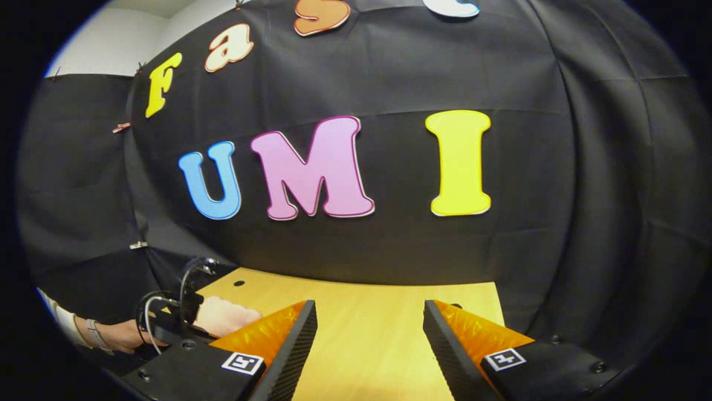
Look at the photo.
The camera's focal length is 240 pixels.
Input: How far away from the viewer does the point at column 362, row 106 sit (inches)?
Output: 22.4in.
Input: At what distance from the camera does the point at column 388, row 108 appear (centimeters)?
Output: 55.6cm.
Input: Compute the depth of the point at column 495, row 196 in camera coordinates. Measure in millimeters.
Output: 560mm.
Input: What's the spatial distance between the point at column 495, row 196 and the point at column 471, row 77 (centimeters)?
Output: 36.4cm.
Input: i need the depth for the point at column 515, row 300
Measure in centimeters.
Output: 65.0cm.
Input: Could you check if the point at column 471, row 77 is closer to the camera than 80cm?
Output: Yes.
